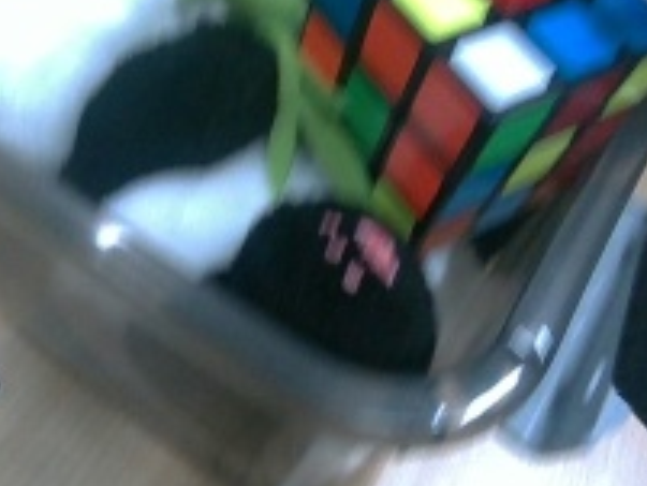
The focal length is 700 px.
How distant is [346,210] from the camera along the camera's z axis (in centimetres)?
14.5

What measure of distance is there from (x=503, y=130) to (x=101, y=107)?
0.318 feet

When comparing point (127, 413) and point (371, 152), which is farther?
point (127, 413)

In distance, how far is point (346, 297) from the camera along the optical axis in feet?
0.43

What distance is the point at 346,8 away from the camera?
15.9 centimetres

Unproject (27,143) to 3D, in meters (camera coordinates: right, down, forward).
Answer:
(-0.075, -0.025, 0.169)

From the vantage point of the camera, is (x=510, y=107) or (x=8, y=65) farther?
(x=8, y=65)

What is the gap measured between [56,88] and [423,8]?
0.297ft

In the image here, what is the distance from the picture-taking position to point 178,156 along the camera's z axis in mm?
172

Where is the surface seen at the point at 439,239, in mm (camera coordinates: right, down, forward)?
(28, -1, 177)

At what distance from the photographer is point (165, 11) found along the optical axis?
7.06 inches

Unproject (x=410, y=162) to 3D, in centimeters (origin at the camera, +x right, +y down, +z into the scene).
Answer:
(1.9, -1.8, 16.3)

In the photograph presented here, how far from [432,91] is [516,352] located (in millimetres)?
56

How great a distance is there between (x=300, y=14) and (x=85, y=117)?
6.0 cm

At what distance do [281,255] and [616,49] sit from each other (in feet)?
0.28

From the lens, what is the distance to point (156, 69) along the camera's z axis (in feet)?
0.57

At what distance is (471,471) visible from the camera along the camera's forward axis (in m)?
0.26

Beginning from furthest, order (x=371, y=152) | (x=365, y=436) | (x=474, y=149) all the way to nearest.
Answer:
(x=371, y=152) > (x=474, y=149) > (x=365, y=436)

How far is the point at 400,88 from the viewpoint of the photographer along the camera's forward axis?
156mm

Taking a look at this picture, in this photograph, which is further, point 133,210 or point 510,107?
point 133,210

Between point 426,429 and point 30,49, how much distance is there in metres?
0.13

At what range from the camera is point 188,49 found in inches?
6.90

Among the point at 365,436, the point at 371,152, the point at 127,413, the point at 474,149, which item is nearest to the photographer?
the point at 365,436
